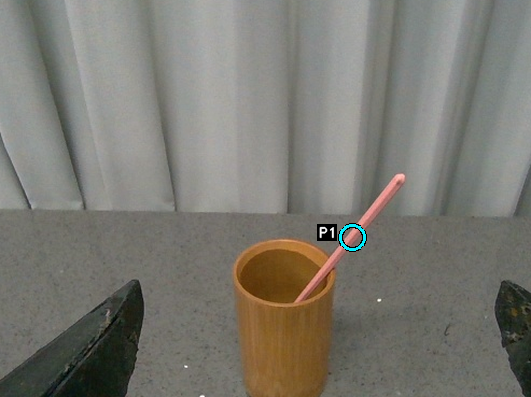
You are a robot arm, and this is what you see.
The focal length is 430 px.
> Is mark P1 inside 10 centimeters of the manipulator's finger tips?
No
